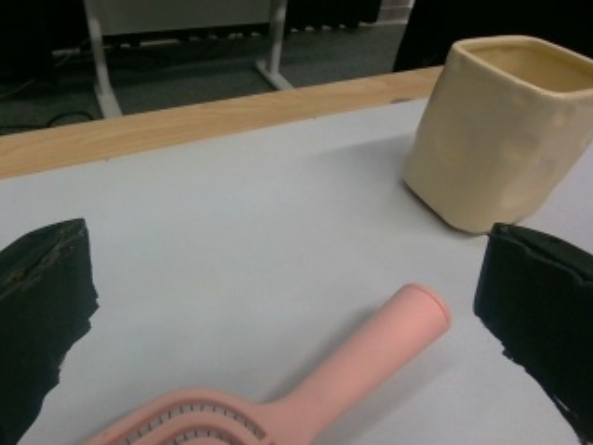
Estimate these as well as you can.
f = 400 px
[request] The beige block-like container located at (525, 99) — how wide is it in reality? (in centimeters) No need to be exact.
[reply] 10 cm
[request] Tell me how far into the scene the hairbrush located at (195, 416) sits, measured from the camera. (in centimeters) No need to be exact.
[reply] 16 cm
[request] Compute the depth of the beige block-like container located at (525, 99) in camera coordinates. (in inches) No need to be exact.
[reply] 9 in
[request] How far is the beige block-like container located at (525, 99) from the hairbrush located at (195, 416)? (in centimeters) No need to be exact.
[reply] 23 cm
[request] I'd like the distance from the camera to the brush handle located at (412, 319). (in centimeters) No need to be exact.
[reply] 19 cm
